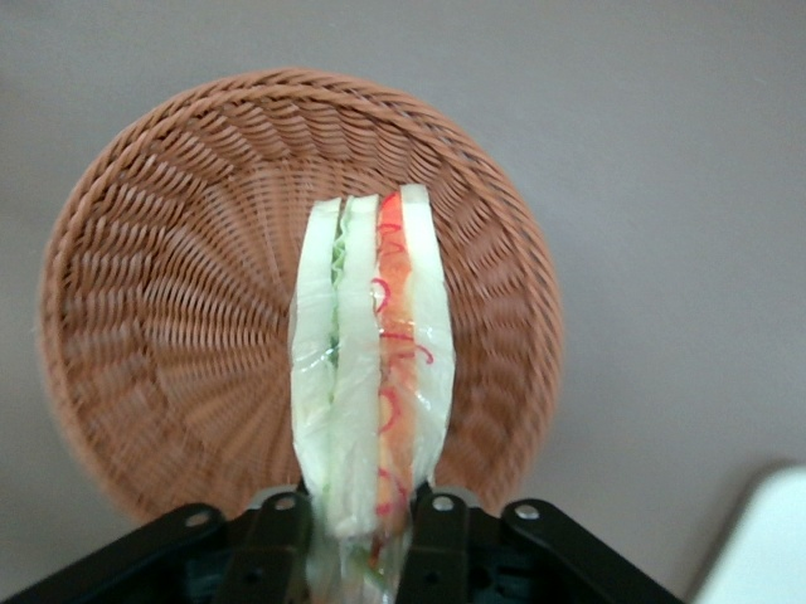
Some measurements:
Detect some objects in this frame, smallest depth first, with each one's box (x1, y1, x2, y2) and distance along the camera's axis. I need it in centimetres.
1. brown wicker basket: [40, 69, 562, 520], 31.2 cm
2. white plastic object: [693, 467, 806, 604], 33.3 cm

